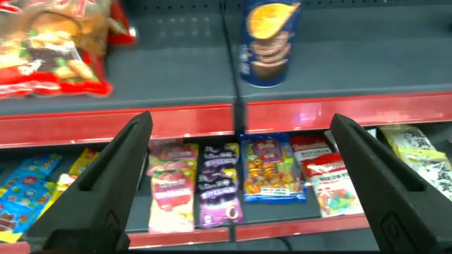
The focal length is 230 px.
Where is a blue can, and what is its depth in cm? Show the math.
Location: (267, 42)
Opposite edges: (241, 41), (291, 44)
Size in pixels = √((291 - 241)² + (44 - 41)²) = 50 px
Physical size ≈ 5.8 cm
Depth = focal length · physical size / size in pixels = 230 · 5.8 / 50 = 26.7 cm
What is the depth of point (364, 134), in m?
0.109
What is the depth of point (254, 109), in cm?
29.2
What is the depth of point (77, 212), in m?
0.070
